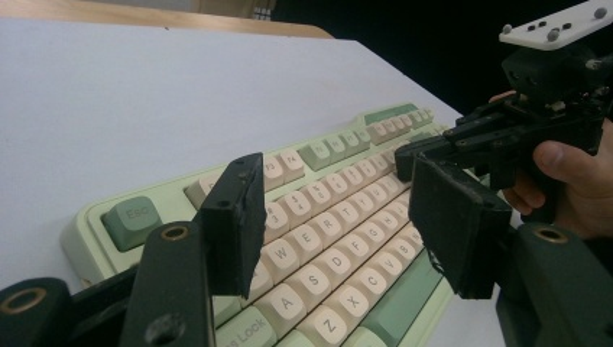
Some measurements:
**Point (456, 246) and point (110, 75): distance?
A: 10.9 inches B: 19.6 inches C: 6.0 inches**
A: 10.9 inches

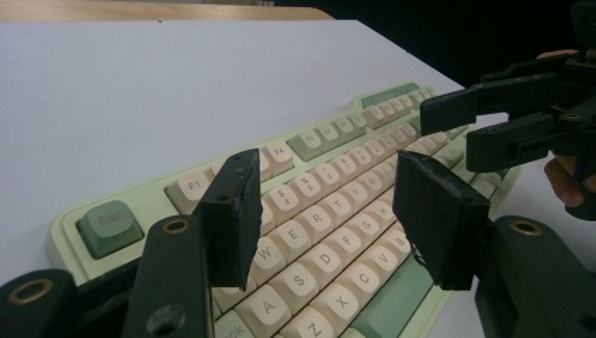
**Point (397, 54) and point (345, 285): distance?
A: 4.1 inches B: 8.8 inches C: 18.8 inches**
C: 18.8 inches

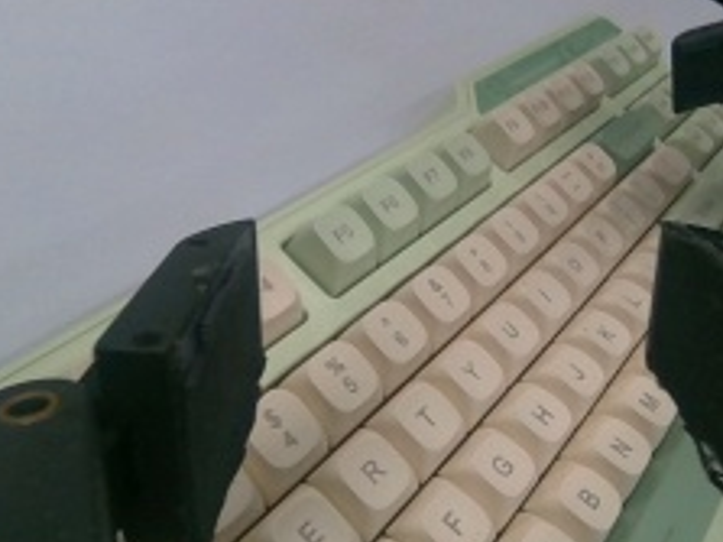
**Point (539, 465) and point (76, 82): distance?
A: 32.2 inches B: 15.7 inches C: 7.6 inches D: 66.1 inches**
C: 7.6 inches

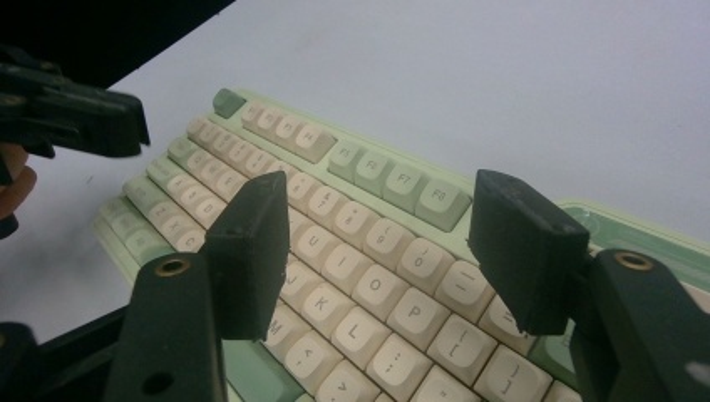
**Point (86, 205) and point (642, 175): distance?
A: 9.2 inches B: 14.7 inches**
B: 14.7 inches

